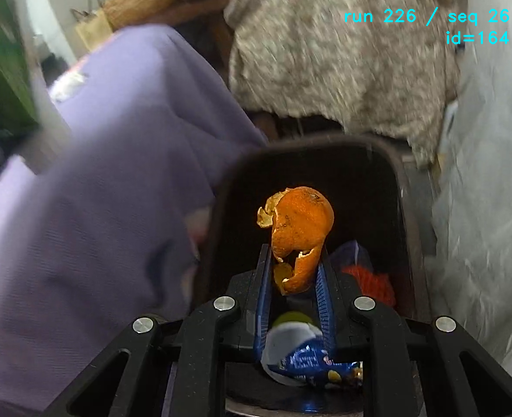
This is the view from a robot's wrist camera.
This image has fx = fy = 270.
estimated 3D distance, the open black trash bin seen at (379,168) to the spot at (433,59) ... 45.2 cm.
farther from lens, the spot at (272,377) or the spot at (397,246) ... The spot at (272,377).
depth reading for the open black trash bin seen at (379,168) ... 28.0 cm.
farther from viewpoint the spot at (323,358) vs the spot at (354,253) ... The spot at (354,253).
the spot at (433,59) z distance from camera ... 46.5 cm.
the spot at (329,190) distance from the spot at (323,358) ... 22.3 cm.
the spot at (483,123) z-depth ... 25.8 cm.
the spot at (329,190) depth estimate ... 36.3 cm.
